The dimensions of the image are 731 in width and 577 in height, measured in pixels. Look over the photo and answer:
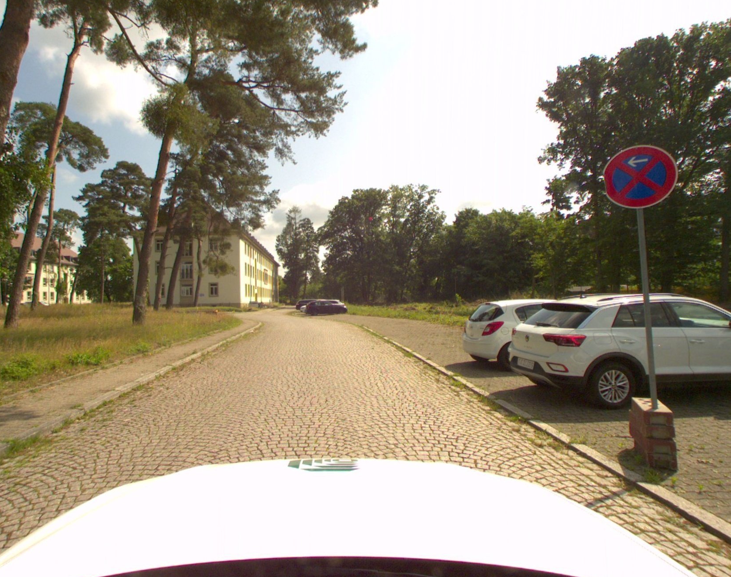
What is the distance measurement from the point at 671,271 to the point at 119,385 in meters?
53.1

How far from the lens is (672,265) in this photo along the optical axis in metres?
44.3

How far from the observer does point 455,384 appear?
8239 millimetres

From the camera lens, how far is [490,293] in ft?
258

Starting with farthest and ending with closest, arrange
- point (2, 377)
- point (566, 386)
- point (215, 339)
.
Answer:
point (215, 339)
point (2, 377)
point (566, 386)

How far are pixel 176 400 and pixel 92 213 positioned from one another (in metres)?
54.8

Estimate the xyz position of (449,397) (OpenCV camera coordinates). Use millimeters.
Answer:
(1307, 1761, 7162)

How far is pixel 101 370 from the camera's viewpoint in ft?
28.5

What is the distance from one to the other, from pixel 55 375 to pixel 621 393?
9.54m

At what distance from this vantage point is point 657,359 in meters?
6.45

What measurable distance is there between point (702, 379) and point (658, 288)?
51187 millimetres

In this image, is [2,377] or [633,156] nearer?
[633,156]

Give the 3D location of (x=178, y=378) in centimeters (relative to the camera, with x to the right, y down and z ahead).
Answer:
(-390, 184, 845)

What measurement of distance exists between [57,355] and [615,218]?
176 ft

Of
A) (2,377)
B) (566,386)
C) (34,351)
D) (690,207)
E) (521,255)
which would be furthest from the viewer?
(521,255)

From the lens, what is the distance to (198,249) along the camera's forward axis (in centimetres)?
5631

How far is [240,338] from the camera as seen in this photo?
18.1 m

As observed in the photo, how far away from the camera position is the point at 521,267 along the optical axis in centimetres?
7470

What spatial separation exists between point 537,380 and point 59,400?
7.36 meters

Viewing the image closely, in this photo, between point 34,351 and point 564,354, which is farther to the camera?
point 34,351

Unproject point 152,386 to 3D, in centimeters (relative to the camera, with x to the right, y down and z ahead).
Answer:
(-402, 182, 761)

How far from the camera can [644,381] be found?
639cm
